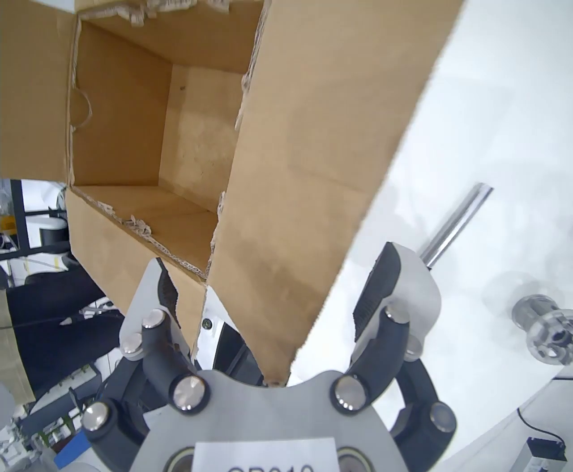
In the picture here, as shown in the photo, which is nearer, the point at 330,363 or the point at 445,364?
the point at 445,364

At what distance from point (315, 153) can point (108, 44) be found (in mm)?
376

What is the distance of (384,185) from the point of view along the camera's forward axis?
0.27 metres

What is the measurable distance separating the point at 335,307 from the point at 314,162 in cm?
26.3

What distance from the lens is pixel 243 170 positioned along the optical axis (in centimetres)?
15.7

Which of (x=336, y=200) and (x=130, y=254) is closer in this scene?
(x=336, y=200)

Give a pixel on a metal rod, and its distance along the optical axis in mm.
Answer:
(456,223), 238 mm

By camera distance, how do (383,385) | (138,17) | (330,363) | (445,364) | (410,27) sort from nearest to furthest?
(383,385) → (410,27) → (138,17) → (445,364) → (330,363)

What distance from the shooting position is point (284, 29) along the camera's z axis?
123 mm

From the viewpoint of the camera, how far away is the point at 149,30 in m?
0.23

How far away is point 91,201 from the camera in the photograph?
29.2 cm

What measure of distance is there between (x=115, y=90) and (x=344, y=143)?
38.8 cm

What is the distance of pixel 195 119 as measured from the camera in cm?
36.3

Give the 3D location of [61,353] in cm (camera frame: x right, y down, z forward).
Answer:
(-69.3, 36.9, 63.1)

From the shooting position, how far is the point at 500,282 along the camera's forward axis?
0.752 ft

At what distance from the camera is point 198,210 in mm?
375

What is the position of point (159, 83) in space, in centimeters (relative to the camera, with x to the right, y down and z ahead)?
(-21.1, -26.1, 35.4)

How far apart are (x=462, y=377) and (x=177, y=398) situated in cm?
36.3

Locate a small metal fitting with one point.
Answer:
(542, 326)
